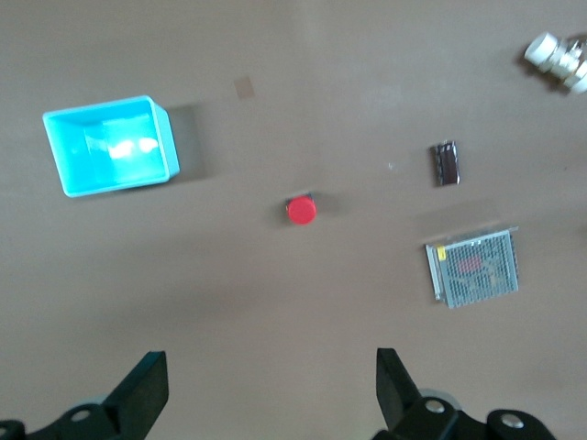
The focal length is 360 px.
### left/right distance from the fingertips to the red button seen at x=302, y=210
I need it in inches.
0.7 in right

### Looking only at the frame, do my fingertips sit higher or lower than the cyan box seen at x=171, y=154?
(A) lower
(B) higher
(A) lower

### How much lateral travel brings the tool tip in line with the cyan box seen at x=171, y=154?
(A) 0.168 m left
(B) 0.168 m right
(A) 0.168 m left

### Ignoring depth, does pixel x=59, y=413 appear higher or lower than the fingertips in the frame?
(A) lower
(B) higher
(A) lower

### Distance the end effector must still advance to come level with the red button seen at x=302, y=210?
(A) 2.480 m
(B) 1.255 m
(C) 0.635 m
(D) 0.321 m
(D) 0.321 m

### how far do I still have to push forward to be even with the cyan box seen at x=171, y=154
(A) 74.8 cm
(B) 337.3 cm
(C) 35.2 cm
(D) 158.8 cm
(C) 35.2 cm

